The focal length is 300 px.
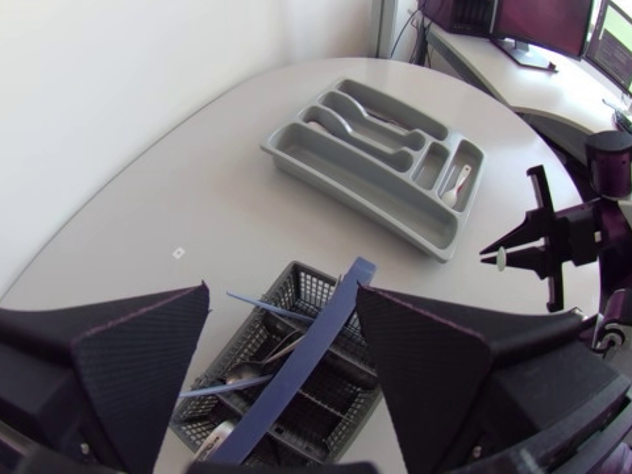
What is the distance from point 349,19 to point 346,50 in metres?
0.138

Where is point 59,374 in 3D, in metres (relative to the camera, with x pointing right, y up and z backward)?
(-0.041, -0.024, -0.032)

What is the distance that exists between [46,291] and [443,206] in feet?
2.377

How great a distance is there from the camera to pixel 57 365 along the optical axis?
0.111ft

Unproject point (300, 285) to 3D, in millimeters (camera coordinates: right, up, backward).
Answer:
(-17, -56, -342)

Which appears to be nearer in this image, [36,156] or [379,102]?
[36,156]

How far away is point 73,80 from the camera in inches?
13.17

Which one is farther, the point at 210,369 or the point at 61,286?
the point at 61,286

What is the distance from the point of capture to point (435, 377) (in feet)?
0.198

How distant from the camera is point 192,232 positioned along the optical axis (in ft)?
1.509

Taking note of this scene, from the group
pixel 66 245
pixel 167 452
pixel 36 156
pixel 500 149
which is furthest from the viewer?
pixel 500 149

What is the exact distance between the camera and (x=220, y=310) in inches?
15.75

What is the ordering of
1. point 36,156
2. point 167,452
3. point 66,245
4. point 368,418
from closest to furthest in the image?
point 368,418, point 167,452, point 36,156, point 66,245

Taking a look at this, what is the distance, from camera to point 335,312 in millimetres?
190

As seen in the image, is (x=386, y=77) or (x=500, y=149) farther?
(x=386, y=77)

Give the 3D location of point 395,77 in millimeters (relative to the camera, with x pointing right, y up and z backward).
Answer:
(226, 424, -704)

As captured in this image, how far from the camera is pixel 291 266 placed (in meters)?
0.309

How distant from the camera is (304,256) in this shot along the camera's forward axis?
0.446 metres

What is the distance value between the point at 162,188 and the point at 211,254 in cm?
18.4

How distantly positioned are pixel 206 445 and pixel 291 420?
0.438 feet

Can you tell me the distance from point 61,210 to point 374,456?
0.700m

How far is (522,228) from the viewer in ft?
0.881

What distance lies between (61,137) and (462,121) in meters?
0.860
